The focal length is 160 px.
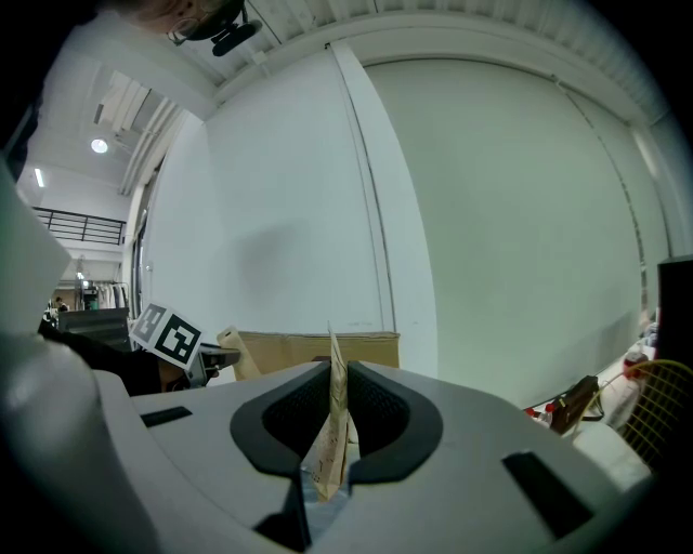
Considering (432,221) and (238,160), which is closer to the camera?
(432,221)

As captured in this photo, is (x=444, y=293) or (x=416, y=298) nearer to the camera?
(x=416, y=298)

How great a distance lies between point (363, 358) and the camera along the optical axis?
0.363 meters

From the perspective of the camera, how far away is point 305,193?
0.475 meters

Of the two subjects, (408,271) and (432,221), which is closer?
(408,271)

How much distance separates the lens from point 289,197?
0.492 m

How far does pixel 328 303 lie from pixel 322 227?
215 millimetres

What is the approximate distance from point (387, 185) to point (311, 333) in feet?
1.471

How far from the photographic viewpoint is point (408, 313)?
13.82 inches

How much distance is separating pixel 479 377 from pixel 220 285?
1.026m

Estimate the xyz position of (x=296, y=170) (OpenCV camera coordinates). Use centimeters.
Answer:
(-17.0, -37.1, 49.1)

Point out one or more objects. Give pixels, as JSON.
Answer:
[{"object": "paper packet", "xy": [332, 434]}]

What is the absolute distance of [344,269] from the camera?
430mm

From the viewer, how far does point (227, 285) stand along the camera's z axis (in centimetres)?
56.1

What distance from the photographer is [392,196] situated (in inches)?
14.69

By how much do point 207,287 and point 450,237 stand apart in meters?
0.970

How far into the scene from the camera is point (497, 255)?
40.0 cm

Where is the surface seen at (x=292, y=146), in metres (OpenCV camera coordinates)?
(-0.198, -0.495, 0.502)
